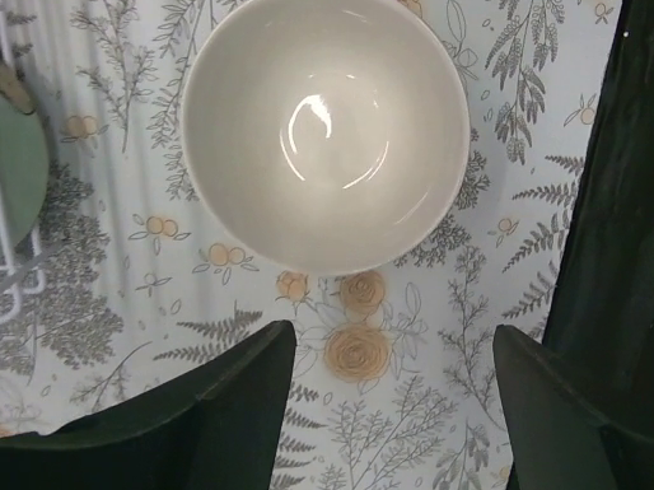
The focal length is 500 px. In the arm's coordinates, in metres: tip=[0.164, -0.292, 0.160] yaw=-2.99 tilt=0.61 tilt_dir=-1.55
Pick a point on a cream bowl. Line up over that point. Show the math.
Cream bowl: pixel (326, 116)
Going straight down, the gripper lands at: (380, 269)
Offset right in the image ≈ -0.024 m
Offset up in the image ≈ 0.065 m
Image right, in the arm's axes = (cos(yaw), sin(yaw)) = (cos(-2.99), sin(-2.99)) = (-0.989, -0.151)
Image up, in the arm's axes = (-sin(yaw), cos(yaw)) = (0.151, -0.989)
Move = offset right * image right + offset up * image up = -0.024 * (-0.989, -0.151) + 0.065 * (0.151, -0.989) = (0.034, -0.061) m
New position = tip + move = (0.164, -0.292) + (0.034, -0.061) = (0.198, -0.353) m
Length of the move = sqrt(0.034^2 + (-0.061)^2) = 0.070 m
Lined up before moving (within 0.02 m)? 0.070 >= 0.02, so no
